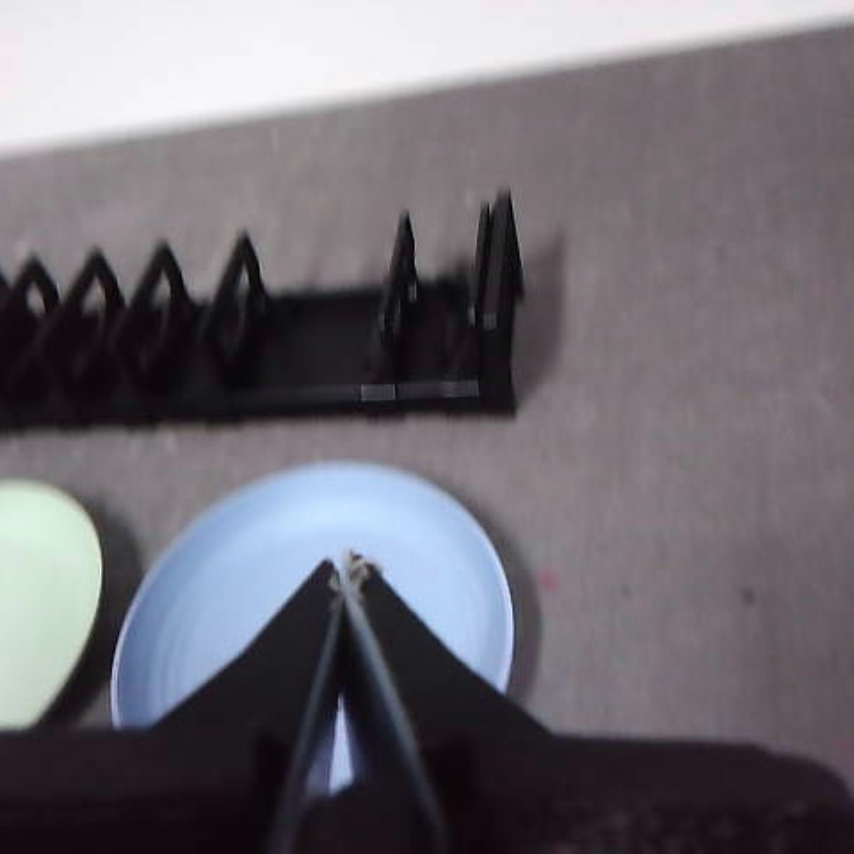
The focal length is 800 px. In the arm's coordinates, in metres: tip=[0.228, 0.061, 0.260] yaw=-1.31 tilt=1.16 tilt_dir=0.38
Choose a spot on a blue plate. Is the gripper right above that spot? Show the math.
Blue plate: at (241, 559)
Going straight down, the gripper lands: below the picture
Error right in the picture ≈ -0.127 m
Error up in the picture ≈ 0.191 m
Picture right, in the arm's axes = (cos(yaw), sin(yaw)) = (cos(-1.31), sin(-1.31)) = (0.258, -0.966)
Picture up, in the arm's axes = (-sin(yaw), cos(yaw)) = (0.966, 0.258)
Move = error right × picture right + error up × picture up = -0.127 × (0.258, -0.966) + 0.191 × (0.966, 0.258) = (0.152, 0.172) m
Target = tip + move = (0.228, 0.061) + (0.152, 0.172) = (0.380, 0.233) m
Distance to move = √(0.152² + 0.172²) = 0.230 m
Lined up (within 0.02 m)? 0.230 ≥ 0.02, so no
